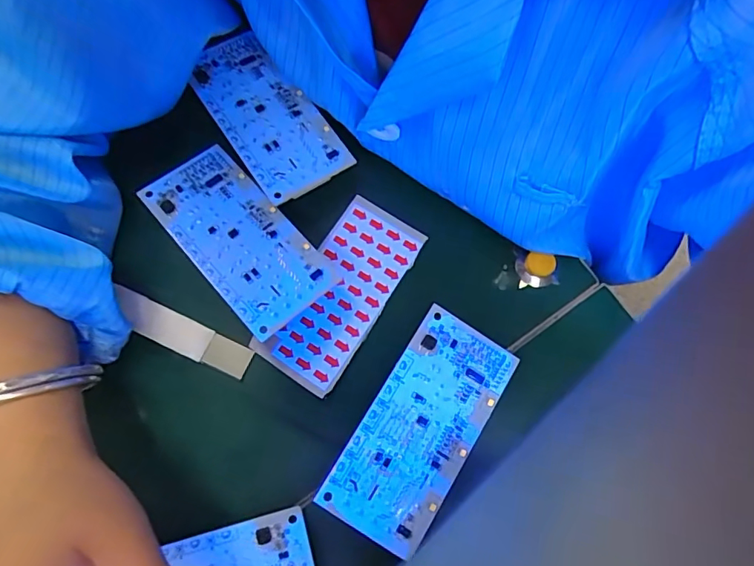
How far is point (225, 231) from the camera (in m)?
0.276
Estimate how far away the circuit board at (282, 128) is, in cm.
29.5
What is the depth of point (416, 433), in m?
0.252
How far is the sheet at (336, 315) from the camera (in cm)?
28.7
